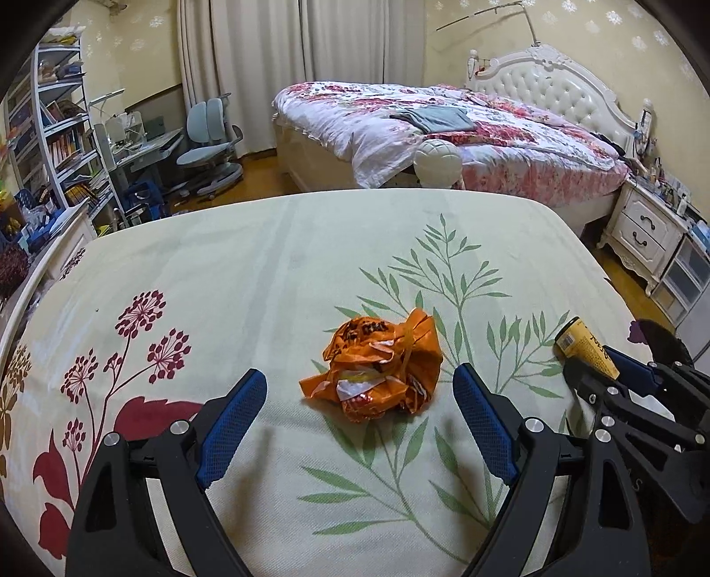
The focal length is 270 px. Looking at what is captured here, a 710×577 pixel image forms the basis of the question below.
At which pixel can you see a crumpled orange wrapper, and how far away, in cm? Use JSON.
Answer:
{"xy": [377, 369], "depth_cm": 10.8}

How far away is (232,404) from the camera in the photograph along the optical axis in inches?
3.35

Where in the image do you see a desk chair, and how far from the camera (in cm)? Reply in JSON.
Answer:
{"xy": [209, 133], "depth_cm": 169.1}

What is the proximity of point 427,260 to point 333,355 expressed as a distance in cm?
12.2

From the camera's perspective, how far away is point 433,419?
0.393 ft

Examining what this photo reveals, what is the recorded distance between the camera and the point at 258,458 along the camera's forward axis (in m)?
0.108

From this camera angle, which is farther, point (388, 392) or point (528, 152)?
point (528, 152)

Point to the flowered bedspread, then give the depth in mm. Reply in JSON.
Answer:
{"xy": [266, 275], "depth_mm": 196}

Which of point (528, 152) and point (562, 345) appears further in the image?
point (528, 152)

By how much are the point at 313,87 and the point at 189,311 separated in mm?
1815

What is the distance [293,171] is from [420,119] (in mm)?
1345

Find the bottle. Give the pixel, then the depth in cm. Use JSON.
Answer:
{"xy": [584, 346], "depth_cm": 11.9}

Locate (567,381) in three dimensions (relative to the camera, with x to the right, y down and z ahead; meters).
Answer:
(0.129, 0.051, 0.124)

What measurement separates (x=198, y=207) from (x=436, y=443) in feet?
6.921

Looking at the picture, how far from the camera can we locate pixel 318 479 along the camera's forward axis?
4.02 inches

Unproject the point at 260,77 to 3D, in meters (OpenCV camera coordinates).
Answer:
(-0.875, -2.008, 1.746)

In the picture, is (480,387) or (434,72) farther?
(434,72)

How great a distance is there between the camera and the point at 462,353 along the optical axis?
0.145 metres

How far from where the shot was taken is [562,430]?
105 millimetres

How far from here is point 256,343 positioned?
0.154 meters

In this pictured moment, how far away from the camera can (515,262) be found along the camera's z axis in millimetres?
200
